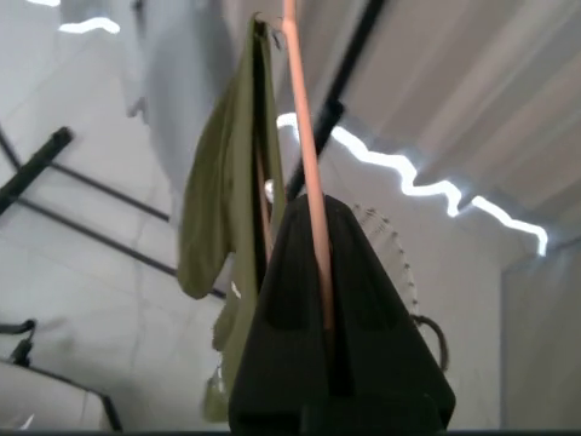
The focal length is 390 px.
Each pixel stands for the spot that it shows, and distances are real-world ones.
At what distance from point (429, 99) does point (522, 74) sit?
260mm

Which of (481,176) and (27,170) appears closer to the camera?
(27,170)

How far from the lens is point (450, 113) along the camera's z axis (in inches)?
49.41

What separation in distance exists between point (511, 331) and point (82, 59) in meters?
1.71

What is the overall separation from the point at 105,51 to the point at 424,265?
4.462ft

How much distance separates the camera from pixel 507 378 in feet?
3.93

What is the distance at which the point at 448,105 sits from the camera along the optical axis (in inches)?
48.75

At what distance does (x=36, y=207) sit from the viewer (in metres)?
1.08

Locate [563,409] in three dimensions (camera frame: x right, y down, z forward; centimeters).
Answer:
(70.9, 49.8, 101.5)

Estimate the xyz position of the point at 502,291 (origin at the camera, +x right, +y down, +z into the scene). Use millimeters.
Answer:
(742, 256, 1371)

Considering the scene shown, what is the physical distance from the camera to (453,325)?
4.166 ft

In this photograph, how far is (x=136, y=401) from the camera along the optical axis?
0.92 metres

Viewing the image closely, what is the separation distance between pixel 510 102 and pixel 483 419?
937mm

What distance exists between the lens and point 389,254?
0.83 meters

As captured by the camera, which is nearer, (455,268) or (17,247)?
(17,247)

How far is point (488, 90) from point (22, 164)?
1.38 m

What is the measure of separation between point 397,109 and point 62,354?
120.9 cm

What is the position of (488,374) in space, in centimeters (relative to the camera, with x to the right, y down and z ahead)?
(61.8, 49.0, 122.0)

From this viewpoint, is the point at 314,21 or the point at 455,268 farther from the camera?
the point at 455,268

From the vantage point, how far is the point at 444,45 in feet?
3.57

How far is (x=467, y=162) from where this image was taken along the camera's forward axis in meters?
1.38
